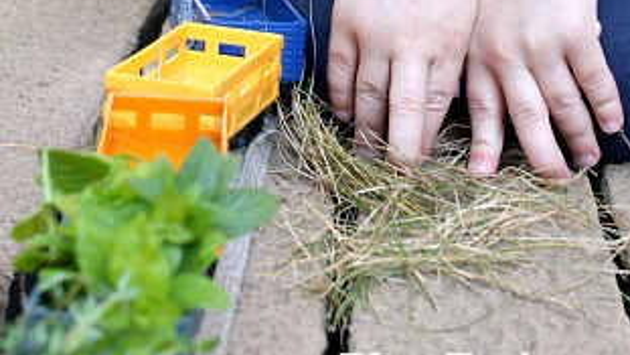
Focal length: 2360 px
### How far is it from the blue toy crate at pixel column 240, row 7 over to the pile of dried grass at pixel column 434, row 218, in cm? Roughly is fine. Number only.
19

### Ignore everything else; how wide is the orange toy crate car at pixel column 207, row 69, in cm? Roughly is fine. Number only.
5

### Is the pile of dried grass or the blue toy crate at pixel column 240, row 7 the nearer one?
pile of dried grass

